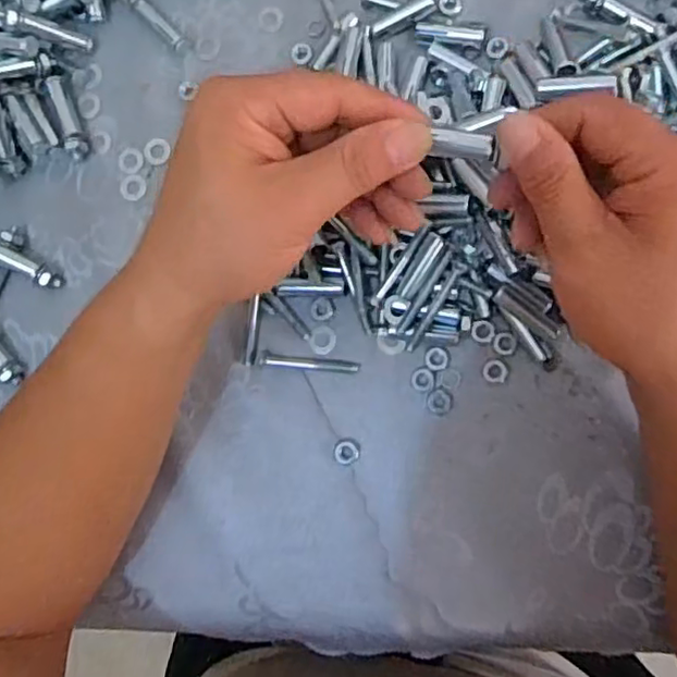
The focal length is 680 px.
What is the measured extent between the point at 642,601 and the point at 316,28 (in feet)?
1.221

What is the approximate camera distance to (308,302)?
1.281 ft

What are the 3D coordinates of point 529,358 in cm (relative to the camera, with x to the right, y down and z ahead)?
(10.5, 1.1, 37.1)

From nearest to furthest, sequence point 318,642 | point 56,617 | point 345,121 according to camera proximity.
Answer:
1. point 345,121
2. point 56,617
3. point 318,642

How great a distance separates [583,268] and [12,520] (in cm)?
26.7

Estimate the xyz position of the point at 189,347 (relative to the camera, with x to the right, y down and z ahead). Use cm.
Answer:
(-6.7, 0.4, 31.1)

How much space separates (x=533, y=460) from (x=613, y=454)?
0.042m

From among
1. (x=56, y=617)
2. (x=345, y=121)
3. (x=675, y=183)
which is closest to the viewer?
(x=675, y=183)

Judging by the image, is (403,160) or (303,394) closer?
(403,160)

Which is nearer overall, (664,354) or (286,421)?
(664,354)

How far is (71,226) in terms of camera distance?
42.3cm

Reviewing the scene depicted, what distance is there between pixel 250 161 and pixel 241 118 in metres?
0.017

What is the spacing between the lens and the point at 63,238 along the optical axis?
422mm

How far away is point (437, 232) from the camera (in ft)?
1.181

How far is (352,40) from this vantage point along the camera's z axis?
15.32 inches

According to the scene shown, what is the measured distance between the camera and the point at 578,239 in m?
0.259

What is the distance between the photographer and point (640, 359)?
26.0 cm

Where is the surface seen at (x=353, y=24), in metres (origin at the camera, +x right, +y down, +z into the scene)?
(0.009, -0.183, 0.393)

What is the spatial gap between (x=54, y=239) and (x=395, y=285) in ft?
0.702

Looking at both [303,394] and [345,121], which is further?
[303,394]

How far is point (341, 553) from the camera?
378 mm

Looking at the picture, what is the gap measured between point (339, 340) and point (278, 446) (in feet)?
0.229

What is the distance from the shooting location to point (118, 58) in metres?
0.424
